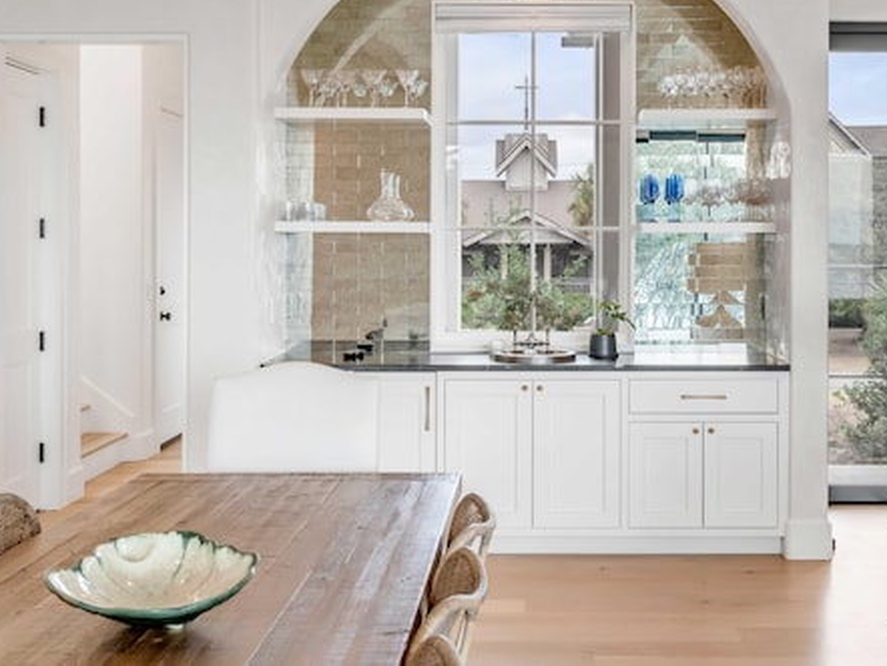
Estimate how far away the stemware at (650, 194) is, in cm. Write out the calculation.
Opposite edges: (650, 173), (648, 221)
True size ≈ 22.8 cm
Size in the image = √((650 - 648)² + (221 - 173)²) = 48 px
Focal length ≈ 1020 px
Depth = focal length × true size / size in the image = 1020 × 22.8 / 48 = 484.5 cm
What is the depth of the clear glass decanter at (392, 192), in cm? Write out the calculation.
Opposite edges: (384, 169), (384, 222)
True size ≈ 24.8 cm
Size in the image = 222 - 169 = 53 px
Depth = focal length × true size / size in the image = 1020 × 24.8 / 53 = 477.3 cm
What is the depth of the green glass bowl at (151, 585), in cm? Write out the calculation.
Opposite edges: (45, 575), (254, 575)
True size ≈ 35.8 cm
Size in the image = 254 - 45 = 209 px
Depth = focal length × true size / size in the image = 1020 × 35.8 / 209 = 174.7 cm
